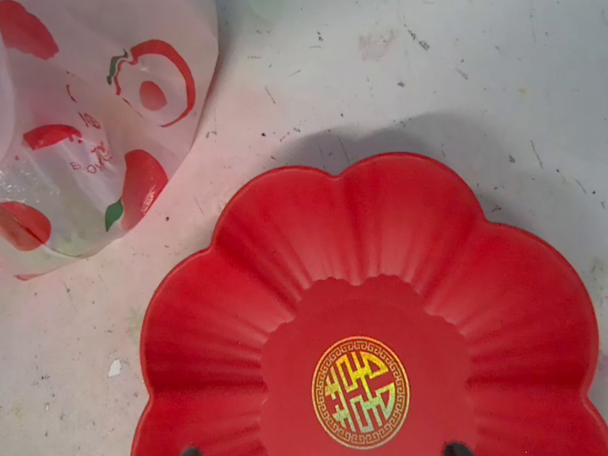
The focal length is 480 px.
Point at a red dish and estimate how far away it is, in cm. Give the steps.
Location: (508, 268)
Opposite edges: (148, 397), (596, 365)
Apparent size = sqrt((596 - 148)^2 + (397 - 365)^2) = 449 px
Actual size ≈ 23.9 cm
Depth = focal length * actual size / apparent size = 480 * 23.9 / 449 = 25.6 cm
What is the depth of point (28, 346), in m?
0.373
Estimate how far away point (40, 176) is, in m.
0.293
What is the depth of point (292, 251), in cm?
31.8
